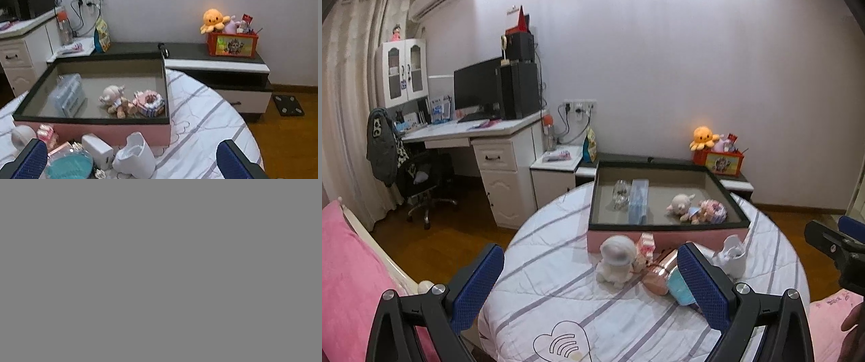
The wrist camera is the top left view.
The white charger at pixel x=97, y=150 — real length? Answer in a sentence. It comes to about 0.064 m.
I need the width of the white cup at pixel x=136, y=156. Tell me briefly. Approximately 0.055 m.
Identify the one closer to the camera: the pink round toy at pixel x=150, y=102 or the orange plush at pixel x=215, y=20. Answer in a sentence. Pretty sure it's the pink round toy.
Which is farther away in this picture, the low dark cabinet at pixel x=216, y=64 or the white cup at pixel x=136, y=156? Answer in a sentence. The low dark cabinet is the more distant one.
Hey, which is nearer the camera, the plush pig at pixel x=113, y=97 or the white charger at pixel x=97, y=150? Answer in a sentence. That would be the white charger.
